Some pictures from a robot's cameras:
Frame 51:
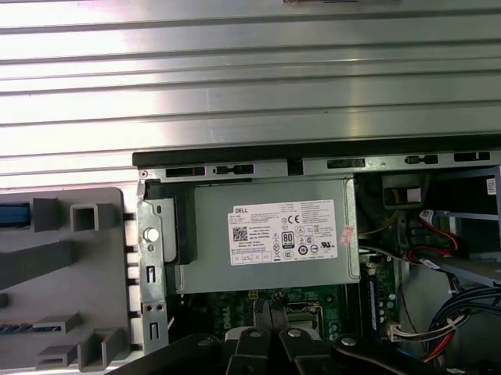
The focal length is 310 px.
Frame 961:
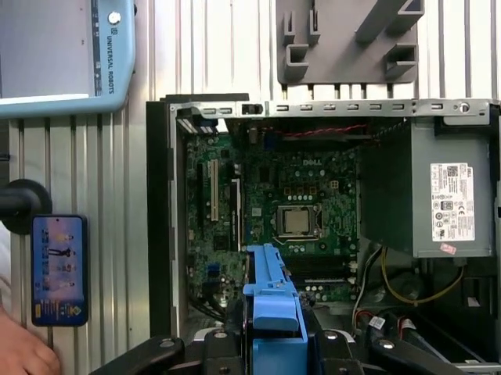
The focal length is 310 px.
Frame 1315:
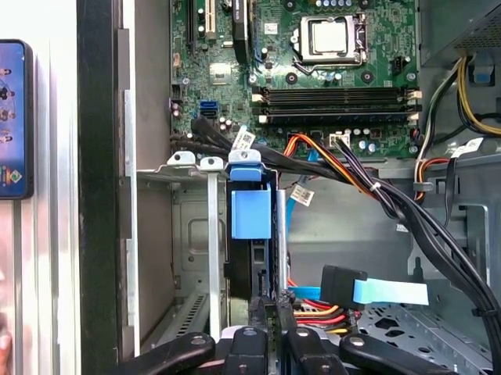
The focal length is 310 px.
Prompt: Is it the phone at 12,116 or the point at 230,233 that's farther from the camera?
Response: The phone at 12,116

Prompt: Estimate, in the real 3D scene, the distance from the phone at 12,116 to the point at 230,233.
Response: About 29.6cm

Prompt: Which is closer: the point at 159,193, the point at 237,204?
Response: The point at 237,204

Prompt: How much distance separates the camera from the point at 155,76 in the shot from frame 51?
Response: About 38.0cm

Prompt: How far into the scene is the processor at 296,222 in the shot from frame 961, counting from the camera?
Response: About 44.1cm

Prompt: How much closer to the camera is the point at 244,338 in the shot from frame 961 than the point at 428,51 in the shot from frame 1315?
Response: 17.5cm

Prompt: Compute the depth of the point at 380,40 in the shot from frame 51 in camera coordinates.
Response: About 38.8cm

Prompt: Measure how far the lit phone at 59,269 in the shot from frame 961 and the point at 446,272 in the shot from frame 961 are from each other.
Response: About 54.2cm

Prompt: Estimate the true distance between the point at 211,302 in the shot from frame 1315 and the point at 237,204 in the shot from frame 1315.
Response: About 5.6cm

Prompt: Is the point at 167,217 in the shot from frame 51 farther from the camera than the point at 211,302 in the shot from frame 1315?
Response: Yep

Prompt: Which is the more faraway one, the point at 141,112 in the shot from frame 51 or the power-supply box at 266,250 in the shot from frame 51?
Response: The point at 141,112 in the shot from frame 51

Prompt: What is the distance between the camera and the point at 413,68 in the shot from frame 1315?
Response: About 30.5cm

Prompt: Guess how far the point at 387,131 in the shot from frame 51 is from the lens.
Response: About 38.4cm

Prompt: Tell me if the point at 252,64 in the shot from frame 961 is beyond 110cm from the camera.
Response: Nope

